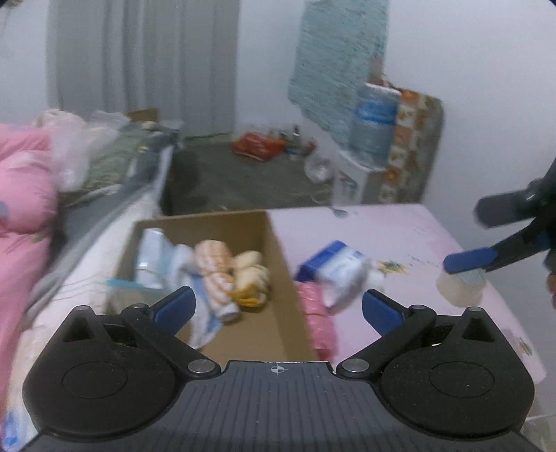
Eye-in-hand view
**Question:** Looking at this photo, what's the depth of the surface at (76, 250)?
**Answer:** 341 millimetres.

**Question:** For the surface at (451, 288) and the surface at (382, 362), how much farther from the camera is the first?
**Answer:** 327 millimetres.

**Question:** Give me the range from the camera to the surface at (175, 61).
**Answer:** 2058 millimetres.

